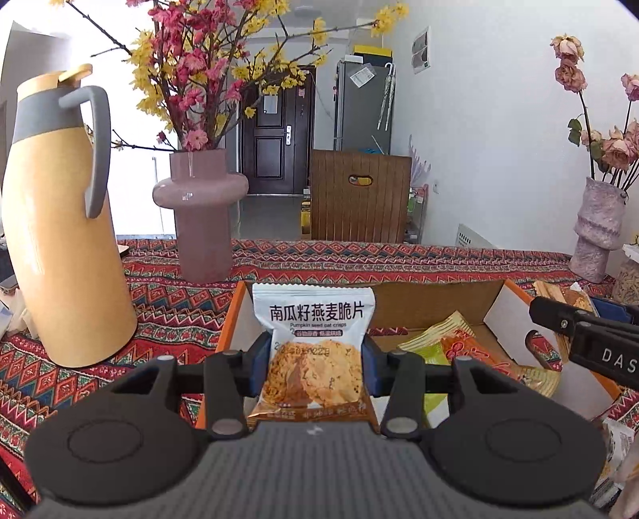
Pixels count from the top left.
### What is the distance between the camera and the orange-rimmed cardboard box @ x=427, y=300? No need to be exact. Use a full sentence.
In camera coordinates, the orange-rimmed cardboard box @ x=427, y=300 has a depth of 329 millimeters.

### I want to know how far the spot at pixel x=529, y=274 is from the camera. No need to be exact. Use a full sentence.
The z-distance from the camera to the spot at pixel x=529, y=274 is 509 millimeters.

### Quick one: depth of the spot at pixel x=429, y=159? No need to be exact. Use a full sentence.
In camera coordinates, the spot at pixel x=429, y=159 has a depth of 1858 millimeters.

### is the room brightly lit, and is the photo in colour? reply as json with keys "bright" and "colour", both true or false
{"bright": true, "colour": true}

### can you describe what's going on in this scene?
a black gripper is reaching over a table towards a packaged snack, with an open box of other snacks just behind it. a jug and vases of flowers stand around the table on a patterned cloth. further back there's a dark door and a grey fridge-like cabinet against white walls.

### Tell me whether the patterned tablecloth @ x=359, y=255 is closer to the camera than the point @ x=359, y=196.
Yes.

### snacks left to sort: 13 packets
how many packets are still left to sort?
there are 13 packets left to sort.

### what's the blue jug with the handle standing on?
the jug is yellow-orange, on a patterned cloth

